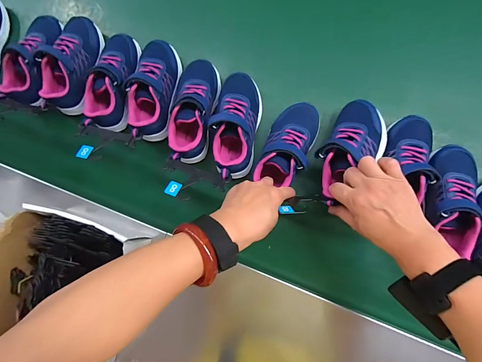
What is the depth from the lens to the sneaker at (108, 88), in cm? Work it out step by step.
Edges: (120, 33), (101, 128)
Actual size parallel to the image plane ≈ 16.2 cm
Size in pixels = √((120 - 101)² + (128 - 33)²) = 97 px
Focal length ≈ 290 px
Distance from the camera = focal length · actual size / size in pixels = 290 · 16.2 / 97 = 48.4 cm
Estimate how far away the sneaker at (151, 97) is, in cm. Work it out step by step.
Edges: (163, 40), (140, 138)
Actual size parallel to the image plane ≈ 16.7 cm
Size in pixels = √((163 - 140)² + (138 - 40)²) = 101 px
Distance from the camera = focal length · actual size / size in pixels = 290 · 16.7 / 101 = 48.0 cm
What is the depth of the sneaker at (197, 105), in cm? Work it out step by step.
Edges: (204, 59), (182, 162)
Actual size parallel to the image plane ≈ 17.1 cm
Size in pixels = √((204 - 182)² + (162 - 59)²) = 105 px
Distance from the camera = focal length · actual size / size in pixels = 290 · 17.1 / 105 = 47.2 cm
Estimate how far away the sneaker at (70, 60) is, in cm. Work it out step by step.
Edges: (84, 16), (55, 107)
Actual size parallel to the image plane ≈ 16.7 cm
Size in pixels = √((84 - 55)² + (107 - 16)²) = 96 px
Distance from the camera = focal length · actual size / size in pixels = 290 · 16.7 / 96 = 50.4 cm
